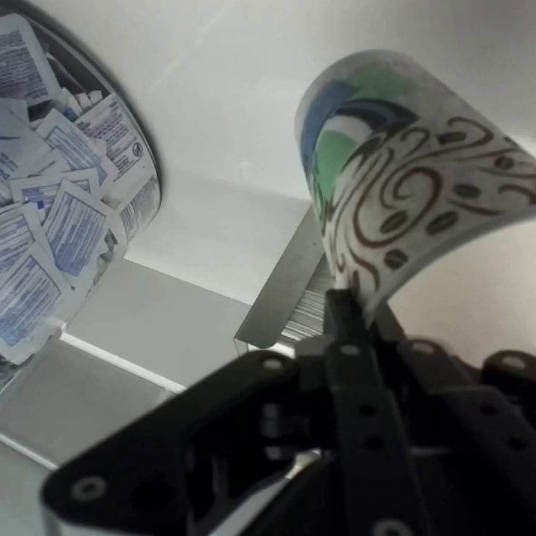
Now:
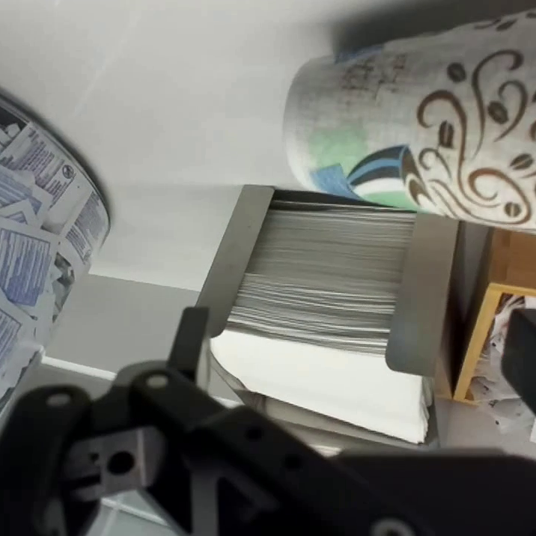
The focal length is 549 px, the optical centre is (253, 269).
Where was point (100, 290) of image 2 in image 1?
[130, 275]
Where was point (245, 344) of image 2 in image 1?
hidden
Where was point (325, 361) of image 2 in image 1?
hidden
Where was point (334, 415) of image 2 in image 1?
hidden
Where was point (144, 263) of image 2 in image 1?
[177, 255]
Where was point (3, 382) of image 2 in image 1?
[29, 346]
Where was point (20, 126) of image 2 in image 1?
[103, 94]
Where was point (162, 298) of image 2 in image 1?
[188, 296]
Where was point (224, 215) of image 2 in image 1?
[280, 227]
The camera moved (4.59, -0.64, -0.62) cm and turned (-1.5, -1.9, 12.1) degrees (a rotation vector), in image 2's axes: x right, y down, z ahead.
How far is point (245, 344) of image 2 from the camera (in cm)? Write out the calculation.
In image 1: hidden, so can't triangulate
Depth ≈ 32.2 cm
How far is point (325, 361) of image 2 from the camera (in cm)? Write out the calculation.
In image 1: hidden, so can't triangulate
Depth ≈ 30.8 cm
